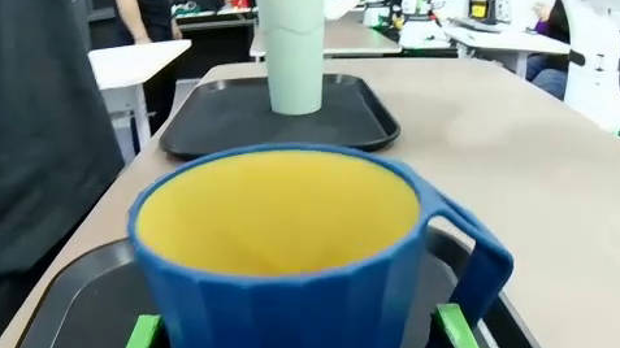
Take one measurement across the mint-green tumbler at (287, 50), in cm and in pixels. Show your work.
Actual size ≈ 7.1 cm
Edges: (265, 52), (322, 49)
Apparent size = √((322 − 265)² + (52 − 49)²) = 57 px
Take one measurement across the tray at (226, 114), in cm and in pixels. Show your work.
Actual size ≈ 26.5 cm
Edges: (172, 121), (386, 110)
Apparent size = √((386 − 172)² + (121 − 110)²) = 214 px
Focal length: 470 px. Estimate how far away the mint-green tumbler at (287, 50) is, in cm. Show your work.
Distance from the camera = focal length × actual size / apparent size = 470 × 7.1 / 57 = 58.5 cm
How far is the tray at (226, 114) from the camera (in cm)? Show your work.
Distance from the camera = focal length × actual size / apparent size = 470 × 26.5 / 214 = 58.2 cm
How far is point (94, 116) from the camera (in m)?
0.456
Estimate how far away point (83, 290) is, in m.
0.270
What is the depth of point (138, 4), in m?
2.093
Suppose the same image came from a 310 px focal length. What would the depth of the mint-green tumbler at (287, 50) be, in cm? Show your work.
Distance from the camera = focal length × actual size / apparent size = 310 × 7.1 / 57 = 38.6 cm
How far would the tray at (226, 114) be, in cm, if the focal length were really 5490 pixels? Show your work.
Distance from the camera = focal length × actual size / apparent size = 5490 × 26.5 / 214 = 679.8 cm
